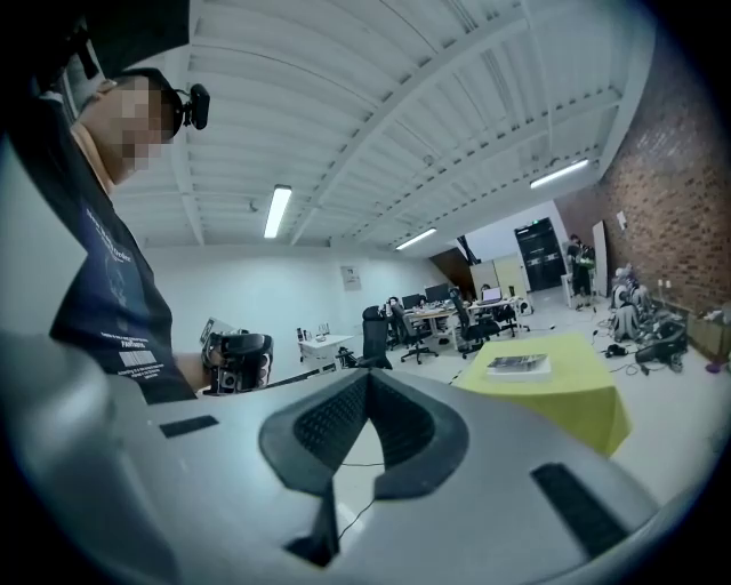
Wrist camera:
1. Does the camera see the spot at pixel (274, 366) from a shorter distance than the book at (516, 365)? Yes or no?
no
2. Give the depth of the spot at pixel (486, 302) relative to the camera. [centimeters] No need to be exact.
Estimated at 260 centimeters.
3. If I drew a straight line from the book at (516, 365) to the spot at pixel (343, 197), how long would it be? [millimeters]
~2897 millimeters
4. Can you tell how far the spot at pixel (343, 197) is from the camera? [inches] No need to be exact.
Roughly 102 inches from the viewpoint.
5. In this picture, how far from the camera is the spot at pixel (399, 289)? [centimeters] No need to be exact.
484 centimeters.
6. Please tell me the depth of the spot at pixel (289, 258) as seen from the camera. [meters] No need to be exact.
Depth: 3.33 meters.
